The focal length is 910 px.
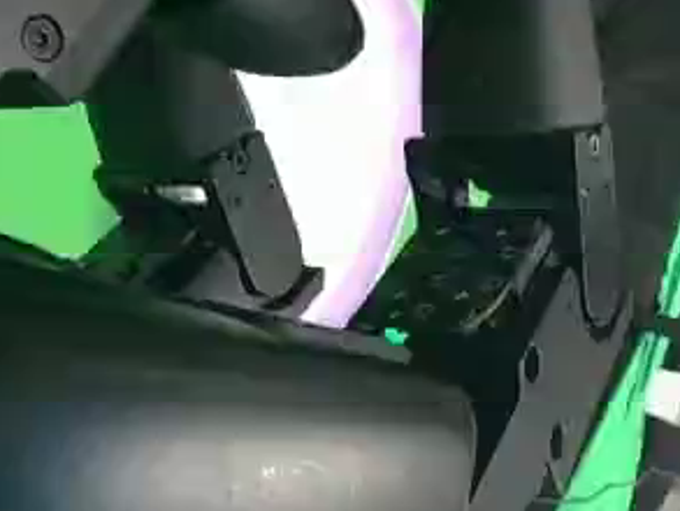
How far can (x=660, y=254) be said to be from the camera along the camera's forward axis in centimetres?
91.5

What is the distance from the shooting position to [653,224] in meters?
0.924

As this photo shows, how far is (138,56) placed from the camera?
0.128m

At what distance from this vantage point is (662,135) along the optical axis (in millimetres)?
938

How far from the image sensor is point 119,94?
0.132m
